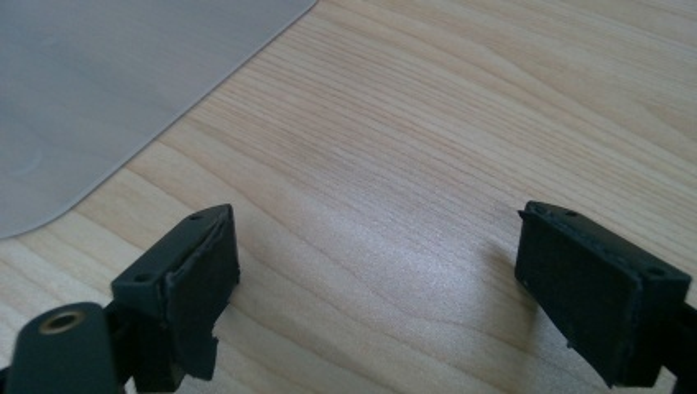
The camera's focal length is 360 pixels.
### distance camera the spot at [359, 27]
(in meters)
0.16 m.

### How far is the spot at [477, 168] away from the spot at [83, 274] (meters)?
0.12 m.

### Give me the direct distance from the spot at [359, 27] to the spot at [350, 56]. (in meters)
0.02 m.

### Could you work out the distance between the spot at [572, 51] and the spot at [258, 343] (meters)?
0.16 m.

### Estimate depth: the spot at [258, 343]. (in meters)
0.09 m.

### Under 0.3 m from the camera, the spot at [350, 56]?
Yes.

